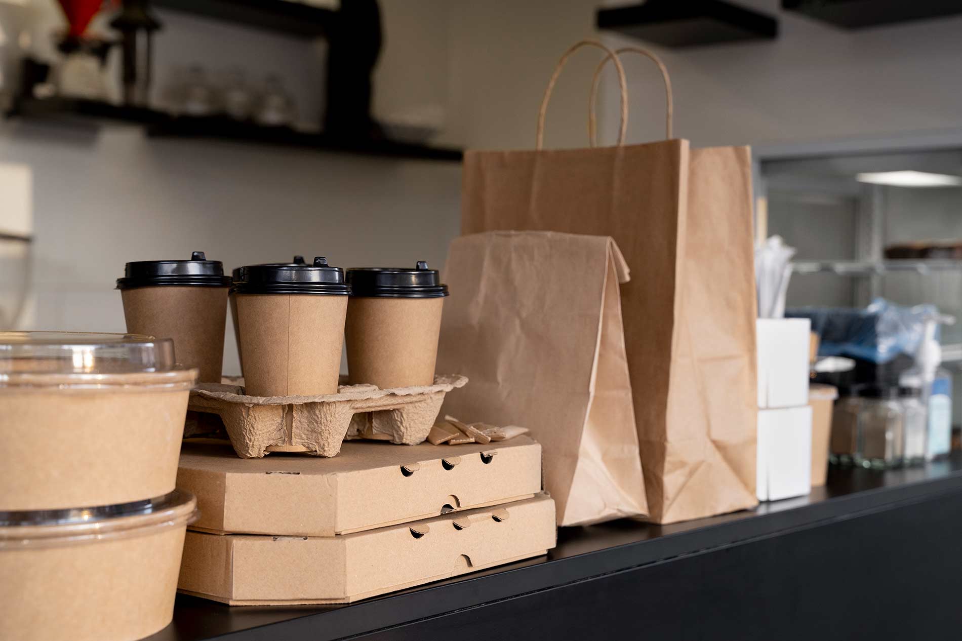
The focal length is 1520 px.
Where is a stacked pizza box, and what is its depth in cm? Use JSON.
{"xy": [359, 517], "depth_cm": 118.2}
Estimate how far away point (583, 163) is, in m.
1.548
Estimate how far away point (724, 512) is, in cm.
154.7
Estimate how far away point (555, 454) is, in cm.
140.5
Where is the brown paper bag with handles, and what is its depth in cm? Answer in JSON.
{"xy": [662, 291], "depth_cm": 147.9}
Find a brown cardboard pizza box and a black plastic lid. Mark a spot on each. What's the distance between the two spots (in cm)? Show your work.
Brown cardboard pizza box: at (363, 555), depth: about 117.8 cm
Black plastic lid: at (291, 278), depth: about 120.5 cm
Difference across the image: about 22.4 cm
Depth difference = 120.5 - 117.8 = 2.7 cm
Distance = sqrt(difference across the image^2 + depth difference^2) = sqrt(22.4^2 + 2.7^2) = 22.6 cm
